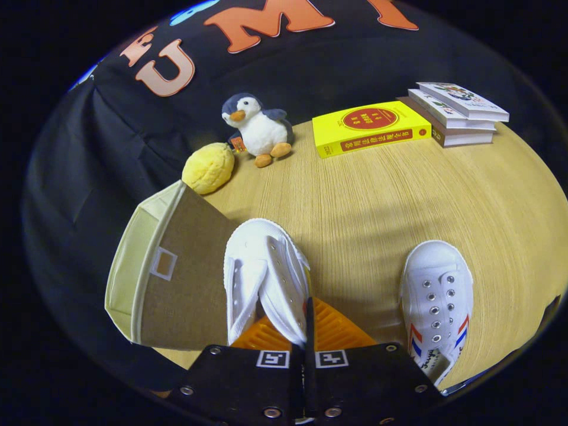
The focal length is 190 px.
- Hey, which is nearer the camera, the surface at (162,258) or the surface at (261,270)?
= surface at (261,270)
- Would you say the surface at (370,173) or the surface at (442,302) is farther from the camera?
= surface at (370,173)
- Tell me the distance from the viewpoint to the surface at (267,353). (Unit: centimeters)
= 6.2
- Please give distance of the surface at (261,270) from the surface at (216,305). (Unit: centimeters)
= 19.3
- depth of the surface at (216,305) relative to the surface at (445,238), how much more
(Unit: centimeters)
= 5.4
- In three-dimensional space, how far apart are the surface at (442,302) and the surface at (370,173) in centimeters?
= 27.0
